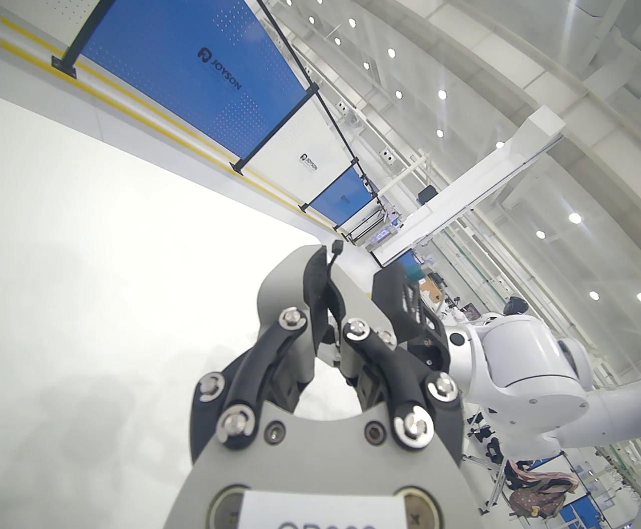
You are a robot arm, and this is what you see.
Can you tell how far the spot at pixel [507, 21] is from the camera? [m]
The depth is 3.120 m.
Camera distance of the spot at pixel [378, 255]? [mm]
Around 5948 mm.
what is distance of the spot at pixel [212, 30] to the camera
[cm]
Around 136.8 cm.
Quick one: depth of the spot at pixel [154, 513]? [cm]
14.4 cm from the camera.
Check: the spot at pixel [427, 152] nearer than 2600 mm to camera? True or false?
False
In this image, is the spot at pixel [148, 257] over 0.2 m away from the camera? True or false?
True
